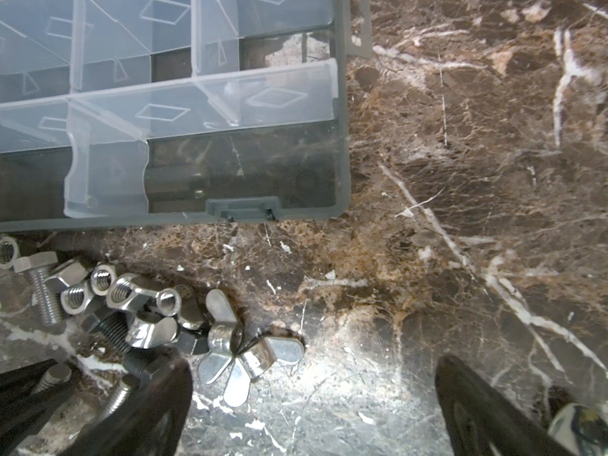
The distance from the camera to the surface at column 304, row 76 is 5.1 inches.
The surface at column 63, row 161 sits 8.5 inches from the camera.
Checking the surface at column 159, row 129 against the surface at column 182, row 94, the farther from the camera turns out to be the surface at column 159, row 129.
The depth of the surface at column 596, row 323 is 5.5 inches.
